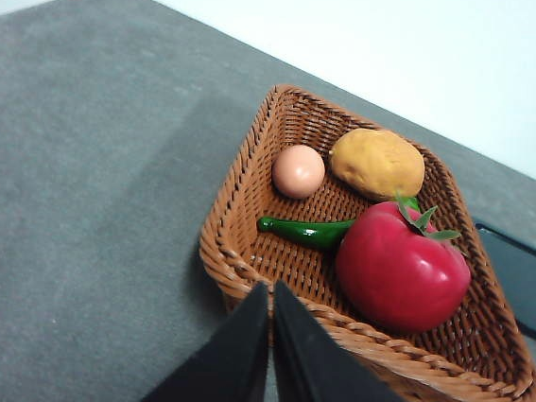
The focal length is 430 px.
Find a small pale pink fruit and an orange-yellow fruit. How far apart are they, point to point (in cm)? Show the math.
Small pale pink fruit: pixel (299, 170), depth ≈ 34.1 cm
Orange-yellow fruit: pixel (377, 162), depth ≈ 38.3 cm
Difference across the image ≈ 7.3 cm
Depth difference = 38.3 - 34.1 = 4.2 cm
Straight-line distance = √(difference across the image² + depth difference²) = √(7.3² + 4.2²) = 8.4 cm
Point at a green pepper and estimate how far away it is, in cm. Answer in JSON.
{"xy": [305, 232], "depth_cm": 31.0}
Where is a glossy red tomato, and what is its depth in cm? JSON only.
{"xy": [401, 270], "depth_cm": 24.9}
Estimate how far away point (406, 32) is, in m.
0.673
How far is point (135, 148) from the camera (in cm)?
35.1
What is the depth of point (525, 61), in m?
0.684
